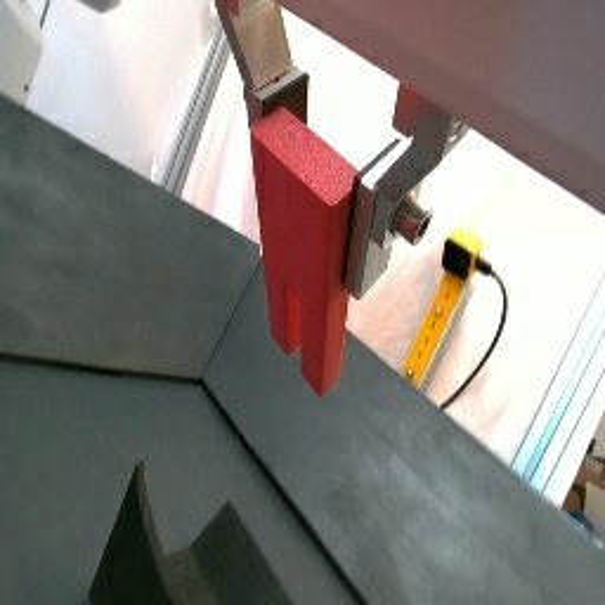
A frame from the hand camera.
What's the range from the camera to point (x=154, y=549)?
Roughly 20.6 cm.

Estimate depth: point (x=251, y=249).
Roughly 67.2 cm.

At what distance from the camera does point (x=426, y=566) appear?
Roughly 36.9 cm.

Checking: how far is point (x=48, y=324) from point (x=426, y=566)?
Roughly 42.8 cm.

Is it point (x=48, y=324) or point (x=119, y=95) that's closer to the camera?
Point (x=48, y=324).

